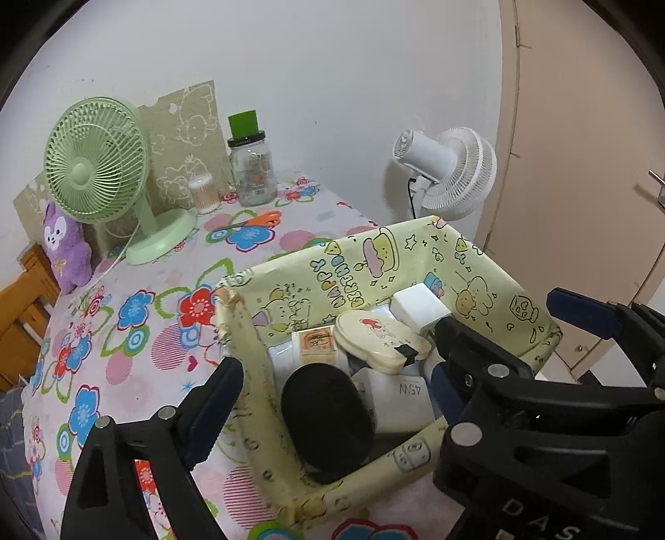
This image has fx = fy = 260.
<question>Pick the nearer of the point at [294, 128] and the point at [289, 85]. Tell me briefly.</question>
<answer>Should be the point at [289, 85].</answer>
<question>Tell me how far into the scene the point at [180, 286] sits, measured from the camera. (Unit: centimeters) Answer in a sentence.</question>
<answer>The camera is 31.6cm from the point at [180, 286].</answer>
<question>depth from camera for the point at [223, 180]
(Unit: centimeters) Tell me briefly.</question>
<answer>51.7cm from the camera.</answer>
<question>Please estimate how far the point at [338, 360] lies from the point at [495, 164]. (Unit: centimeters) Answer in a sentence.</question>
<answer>It's about 61.9cm.</answer>
